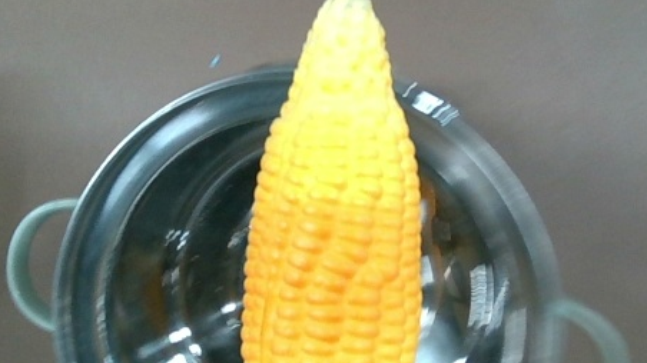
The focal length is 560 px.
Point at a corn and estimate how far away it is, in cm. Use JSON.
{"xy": [332, 256], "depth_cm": 12.0}
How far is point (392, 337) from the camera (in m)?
0.125
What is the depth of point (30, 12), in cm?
39.7
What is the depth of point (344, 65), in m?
0.124
